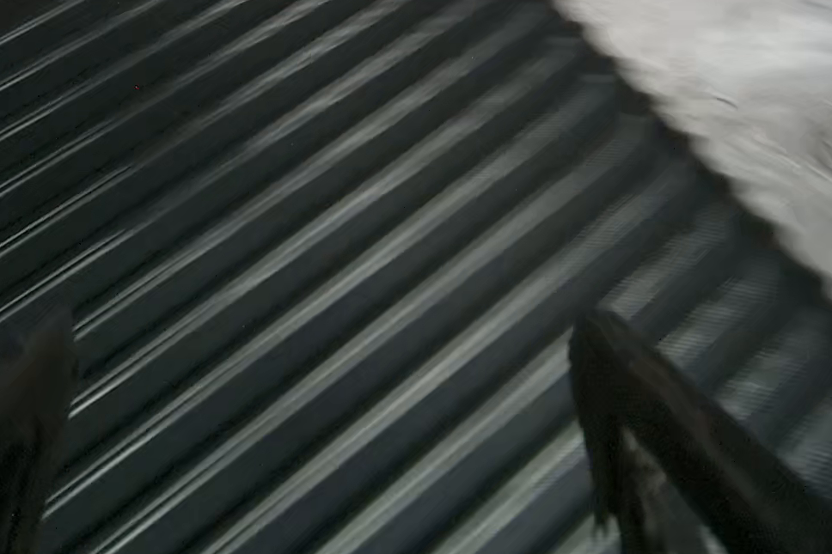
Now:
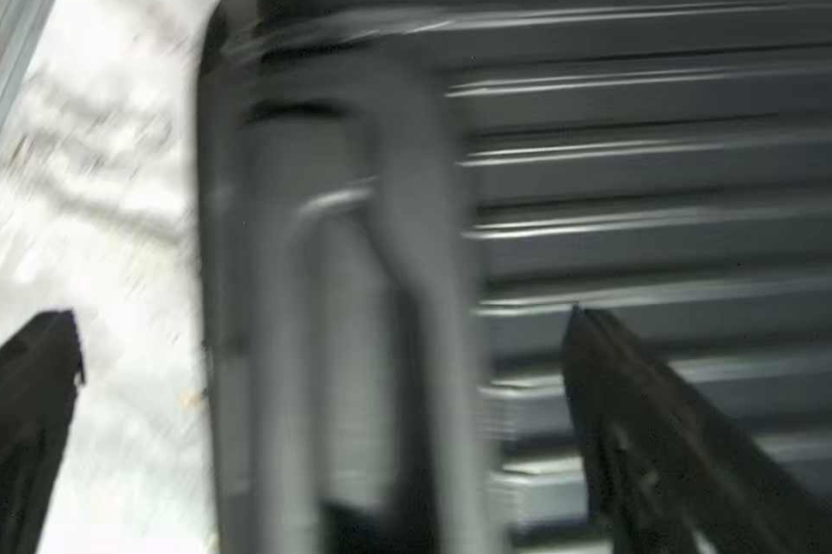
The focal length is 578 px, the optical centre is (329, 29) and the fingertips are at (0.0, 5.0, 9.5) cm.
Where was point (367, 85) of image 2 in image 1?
out of view
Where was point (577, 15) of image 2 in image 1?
[12, 183]
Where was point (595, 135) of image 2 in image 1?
[49, 266]
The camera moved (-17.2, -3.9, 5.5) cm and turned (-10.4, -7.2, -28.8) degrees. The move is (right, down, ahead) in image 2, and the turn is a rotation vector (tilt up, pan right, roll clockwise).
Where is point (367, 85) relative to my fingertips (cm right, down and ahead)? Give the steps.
Same point in image 1: out of view, so can't triangulate
Depth by eye ~ 18.0 cm
Right of the camera = (x - centre x) * depth / focal length = (367 - 329) * 18.0 / 578 = 1.2 cm
Down from the camera = (y - centre y) * depth / focal length = (85 - 29) * 18.0 / 578 = 1.7 cm
Offset = (right, down, depth) - fingertips = (1.2, 1.7, 18.0) - (0.0, 5.0, 9.5) = (1.2, -3.3, 8.5) cm
Is that point where the fingertips would close? no
